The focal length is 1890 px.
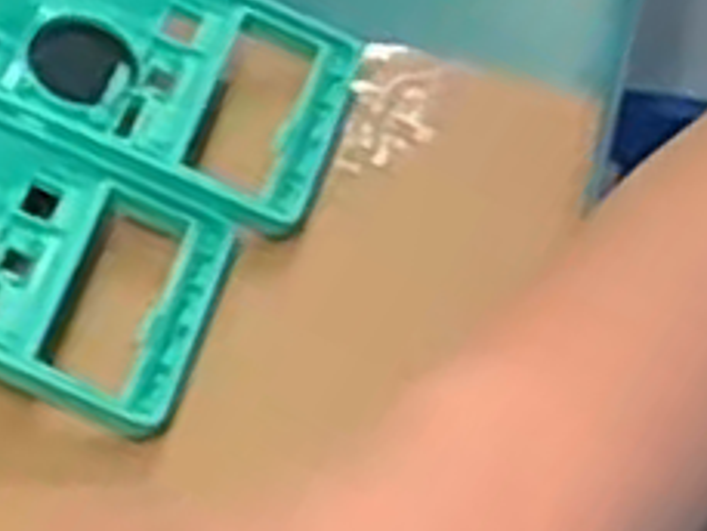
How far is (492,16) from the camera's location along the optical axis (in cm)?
78.3

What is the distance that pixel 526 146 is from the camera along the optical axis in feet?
1.98

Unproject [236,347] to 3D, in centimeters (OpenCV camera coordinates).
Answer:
(-3.4, 2.3, 54.1)

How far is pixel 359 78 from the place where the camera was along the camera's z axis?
0.61 metres

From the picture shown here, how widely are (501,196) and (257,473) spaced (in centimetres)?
13.3

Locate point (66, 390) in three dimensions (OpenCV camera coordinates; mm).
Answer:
(-78, 34, 507)

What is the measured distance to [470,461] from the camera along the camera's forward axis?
312 millimetres

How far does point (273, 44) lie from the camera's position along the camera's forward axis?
61.6cm

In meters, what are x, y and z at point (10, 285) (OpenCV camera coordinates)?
(-0.096, 0.005, 0.523)

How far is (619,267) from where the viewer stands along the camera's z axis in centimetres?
36.9

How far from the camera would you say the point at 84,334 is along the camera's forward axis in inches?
20.77

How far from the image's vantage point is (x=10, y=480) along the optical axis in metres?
0.50

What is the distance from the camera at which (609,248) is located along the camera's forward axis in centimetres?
37.3
